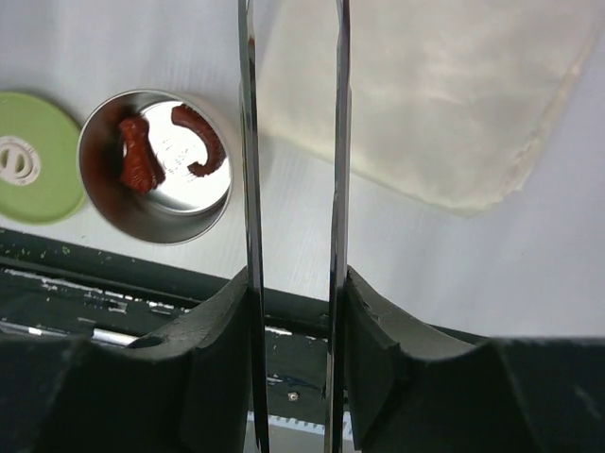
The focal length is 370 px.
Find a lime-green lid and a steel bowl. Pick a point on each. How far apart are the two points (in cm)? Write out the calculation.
Lime-green lid: at (41, 188), depth: about 32.7 cm
Steel bowl: at (183, 208), depth: about 33.3 cm
Gap across the image: about 12.8 cm
Depth gap = 33.3 - 32.7 = 0.6 cm
Total distance = sqrt(gap across the image^2 + depth gap^2) = sqrt(12.8^2 + 0.6^2) = 12.8 cm
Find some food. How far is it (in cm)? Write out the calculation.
Location: (144, 175)
Opposite edges: (141, 118), (143, 192)
Span in pixels = sqrt((143 - 141)^2 + (192 - 118)^2) = 74 px
Real span: about 6.2 cm
Distance from the camera = focal length * real span / span in pixels = 370 * 6.2 / 74 = 31.0 cm
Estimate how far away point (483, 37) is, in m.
0.276
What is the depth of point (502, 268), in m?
0.364
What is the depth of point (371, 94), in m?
0.298
